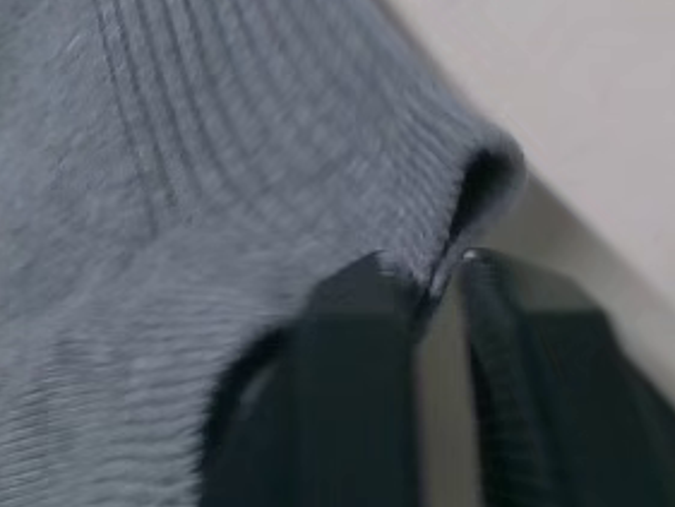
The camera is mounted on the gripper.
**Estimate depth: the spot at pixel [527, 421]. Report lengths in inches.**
Roughly 2.8 in from the viewpoint.

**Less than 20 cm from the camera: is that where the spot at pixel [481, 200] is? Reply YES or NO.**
YES

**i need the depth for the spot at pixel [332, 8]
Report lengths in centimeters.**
Close to 13.8 cm.

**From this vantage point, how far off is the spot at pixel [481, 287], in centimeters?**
I'd say 8.8 cm.

